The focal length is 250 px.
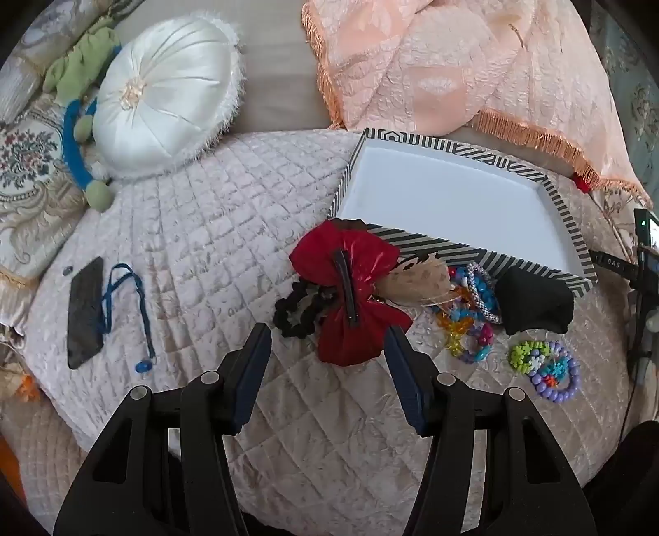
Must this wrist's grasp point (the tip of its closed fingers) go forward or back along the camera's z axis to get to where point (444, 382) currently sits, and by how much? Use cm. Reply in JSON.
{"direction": "back", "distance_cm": 5.8}

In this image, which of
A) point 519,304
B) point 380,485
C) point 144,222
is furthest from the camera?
point 144,222

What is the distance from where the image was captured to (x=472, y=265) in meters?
0.203

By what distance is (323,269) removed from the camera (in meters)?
0.184

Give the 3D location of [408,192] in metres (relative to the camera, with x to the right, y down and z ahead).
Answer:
(0.105, -0.099, 0.302)

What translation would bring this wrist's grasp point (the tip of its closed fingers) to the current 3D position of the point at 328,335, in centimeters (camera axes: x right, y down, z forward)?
(0.2, 1.0, 4.2)

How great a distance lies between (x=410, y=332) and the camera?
0.642 feet

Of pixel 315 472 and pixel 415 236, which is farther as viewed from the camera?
pixel 415 236

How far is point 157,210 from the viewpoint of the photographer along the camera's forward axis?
319mm

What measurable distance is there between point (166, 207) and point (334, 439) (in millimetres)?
371

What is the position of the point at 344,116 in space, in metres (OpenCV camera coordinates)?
(0.034, -0.295, 0.426)

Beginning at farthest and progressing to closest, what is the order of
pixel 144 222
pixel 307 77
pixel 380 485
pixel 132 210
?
pixel 307 77 > pixel 132 210 > pixel 144 222 > pixel 380 485

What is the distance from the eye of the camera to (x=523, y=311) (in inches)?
6.38

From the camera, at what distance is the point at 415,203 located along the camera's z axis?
0.944 ft

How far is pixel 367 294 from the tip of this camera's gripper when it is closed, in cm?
5.2

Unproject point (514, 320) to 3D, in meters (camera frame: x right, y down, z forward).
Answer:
(0.156, 0.041, 0.166)

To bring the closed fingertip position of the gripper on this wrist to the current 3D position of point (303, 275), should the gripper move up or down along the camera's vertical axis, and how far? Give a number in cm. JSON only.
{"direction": "up", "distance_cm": 3.1}

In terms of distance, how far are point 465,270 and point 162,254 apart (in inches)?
13.05

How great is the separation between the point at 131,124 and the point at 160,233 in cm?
26.9

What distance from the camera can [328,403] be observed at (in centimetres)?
16.4

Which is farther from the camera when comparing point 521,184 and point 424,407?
point 521,184

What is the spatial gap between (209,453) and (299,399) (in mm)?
131

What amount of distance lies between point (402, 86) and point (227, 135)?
14.97 inches

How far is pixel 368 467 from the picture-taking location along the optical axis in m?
0.136

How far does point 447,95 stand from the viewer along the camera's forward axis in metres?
0.339

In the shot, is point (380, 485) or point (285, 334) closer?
point (380, 485)

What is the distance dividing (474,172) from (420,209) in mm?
159
